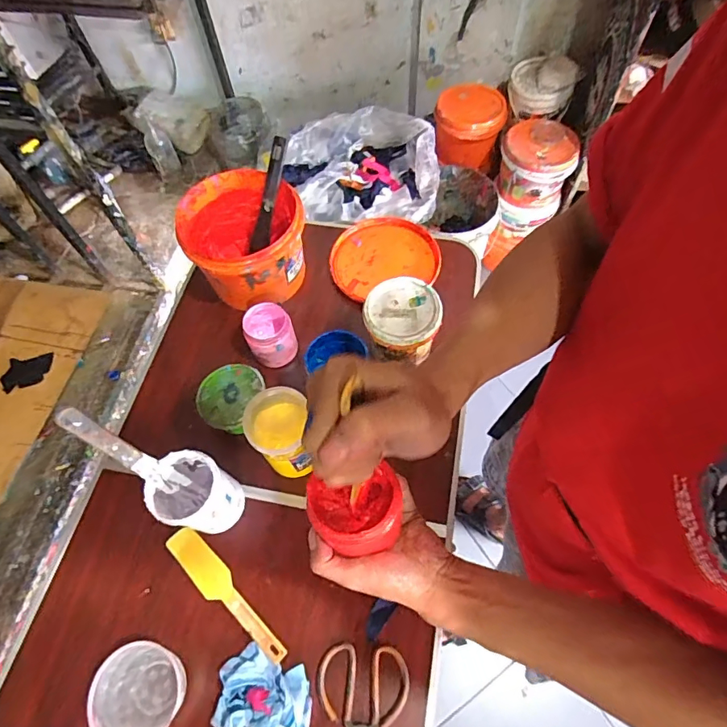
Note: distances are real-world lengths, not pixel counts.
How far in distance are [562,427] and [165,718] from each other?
0.648 meters

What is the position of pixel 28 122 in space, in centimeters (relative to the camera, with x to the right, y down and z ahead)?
(-81.2, -58.5, 113.8)

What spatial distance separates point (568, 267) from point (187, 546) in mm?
668

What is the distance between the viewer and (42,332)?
1598 millimetres

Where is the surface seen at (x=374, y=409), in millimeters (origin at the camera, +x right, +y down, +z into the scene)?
(6, 25, 250)

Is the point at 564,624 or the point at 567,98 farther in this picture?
the point at 567,98

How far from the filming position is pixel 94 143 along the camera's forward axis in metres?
1.835

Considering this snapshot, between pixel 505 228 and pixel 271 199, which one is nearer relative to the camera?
pixel 271 199

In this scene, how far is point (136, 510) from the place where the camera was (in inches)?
30.53

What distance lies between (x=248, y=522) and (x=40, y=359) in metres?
1.199

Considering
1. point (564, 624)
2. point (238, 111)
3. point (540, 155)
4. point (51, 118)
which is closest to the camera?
point (564, 624)

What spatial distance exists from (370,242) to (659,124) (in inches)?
27.62

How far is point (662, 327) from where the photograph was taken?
27.8 centimetres

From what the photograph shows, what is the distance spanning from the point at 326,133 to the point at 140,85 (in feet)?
3.258

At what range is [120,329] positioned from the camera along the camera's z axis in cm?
160.2

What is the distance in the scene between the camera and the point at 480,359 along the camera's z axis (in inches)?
13.23

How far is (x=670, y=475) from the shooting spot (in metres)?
0.276

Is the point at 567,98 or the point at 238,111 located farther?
the point at 238,111

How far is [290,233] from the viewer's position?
0.823 meters

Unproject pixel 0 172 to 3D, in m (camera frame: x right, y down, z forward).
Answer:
(-1.131, -0.594, 1.462)

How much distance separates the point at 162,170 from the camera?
1830 millimetres

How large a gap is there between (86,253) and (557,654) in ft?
5.614

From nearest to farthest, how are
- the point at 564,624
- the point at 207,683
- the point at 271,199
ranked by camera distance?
the point at 564,624 < the point at 207,683 < the point at 271,199
